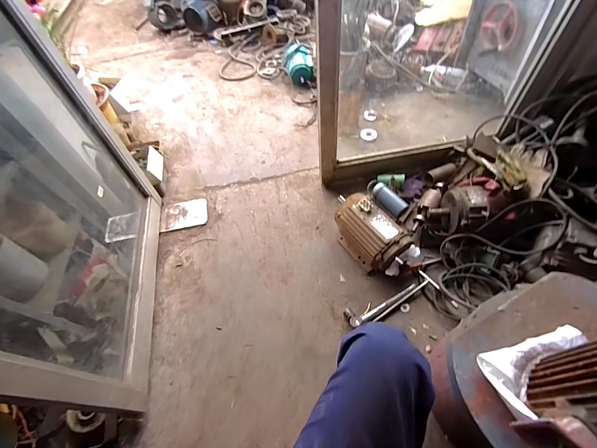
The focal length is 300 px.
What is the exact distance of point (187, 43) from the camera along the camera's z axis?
217.0cm

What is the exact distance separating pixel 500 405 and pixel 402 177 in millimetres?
819

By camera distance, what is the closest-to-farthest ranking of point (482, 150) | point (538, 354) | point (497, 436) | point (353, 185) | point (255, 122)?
point (497, 436) < point (538, 354) < point (482, 150) < point (353, 185) < point (255, 122)

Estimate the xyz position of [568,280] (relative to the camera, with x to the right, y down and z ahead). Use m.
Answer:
(0.556, 0.116, 0.627)

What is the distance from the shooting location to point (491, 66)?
51.07 inches

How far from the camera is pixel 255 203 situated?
4.096 feet

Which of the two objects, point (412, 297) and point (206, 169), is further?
point (206, 169)

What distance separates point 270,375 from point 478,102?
4.842 feet

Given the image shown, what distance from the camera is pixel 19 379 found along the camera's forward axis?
20.14 inches

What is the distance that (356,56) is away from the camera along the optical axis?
4.006 feet

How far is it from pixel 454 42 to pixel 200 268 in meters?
1.61

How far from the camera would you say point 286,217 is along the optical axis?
120.2cm

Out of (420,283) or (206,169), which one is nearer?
(420,283)

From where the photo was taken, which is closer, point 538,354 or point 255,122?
point 538,354

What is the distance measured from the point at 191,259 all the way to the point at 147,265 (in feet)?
0.50

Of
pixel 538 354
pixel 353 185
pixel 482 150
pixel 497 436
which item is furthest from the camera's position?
pixel 353 185

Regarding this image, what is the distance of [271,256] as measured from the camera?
1.11 meters

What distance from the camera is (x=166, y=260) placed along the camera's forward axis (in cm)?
114.5

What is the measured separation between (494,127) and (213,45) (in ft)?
6.09

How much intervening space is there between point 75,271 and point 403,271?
102.3 cm

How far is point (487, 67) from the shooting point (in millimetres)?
1315

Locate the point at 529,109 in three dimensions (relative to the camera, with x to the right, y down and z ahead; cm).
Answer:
(82.2, -40.6, 108.0)

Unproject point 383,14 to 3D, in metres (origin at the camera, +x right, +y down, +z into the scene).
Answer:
(0.499, -1.227, 1.777)
